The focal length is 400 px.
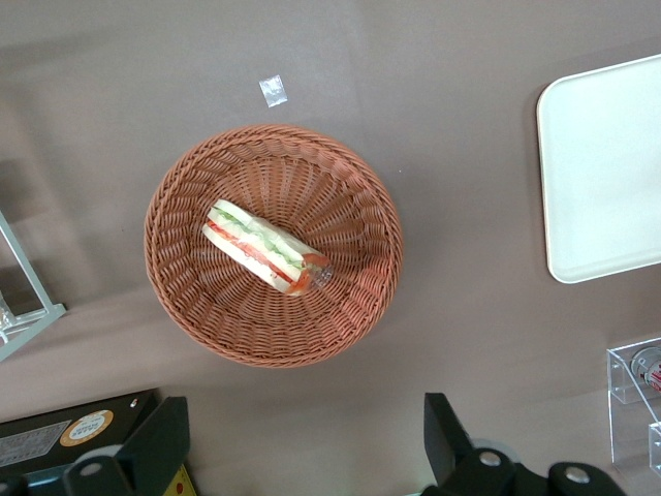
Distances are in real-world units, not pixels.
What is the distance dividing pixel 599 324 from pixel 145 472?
629 mm

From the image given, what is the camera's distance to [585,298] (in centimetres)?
55.4

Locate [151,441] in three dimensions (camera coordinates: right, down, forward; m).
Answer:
(-0.053, 0.055, 0.117)

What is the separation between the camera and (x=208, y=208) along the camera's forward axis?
19.10 inches

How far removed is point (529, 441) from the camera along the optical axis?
629 mm

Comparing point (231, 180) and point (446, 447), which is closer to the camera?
point (446, 447)

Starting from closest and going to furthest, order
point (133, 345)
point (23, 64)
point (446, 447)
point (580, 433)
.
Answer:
point (446, 447) < point (23, 64) < point (133, 345) < point (580, 433)

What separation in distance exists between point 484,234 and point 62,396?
0.63 meters

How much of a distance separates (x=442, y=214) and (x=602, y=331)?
301 millimetres

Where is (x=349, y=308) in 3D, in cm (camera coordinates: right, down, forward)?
(2.1, 7.0, 51.2)

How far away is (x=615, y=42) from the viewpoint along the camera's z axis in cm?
45.7

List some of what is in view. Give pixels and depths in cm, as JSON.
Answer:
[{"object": "sandwich", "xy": [263, 247], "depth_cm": 40.9}, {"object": "basket", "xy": [364, 295], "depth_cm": 50.7}]

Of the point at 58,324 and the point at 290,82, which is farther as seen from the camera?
the point at 58,324

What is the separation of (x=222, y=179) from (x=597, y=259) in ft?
1.63

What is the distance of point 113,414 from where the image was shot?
1.685 feet

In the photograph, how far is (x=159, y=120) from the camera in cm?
46.2

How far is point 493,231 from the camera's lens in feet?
1.71

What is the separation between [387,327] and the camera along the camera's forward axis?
556 mm
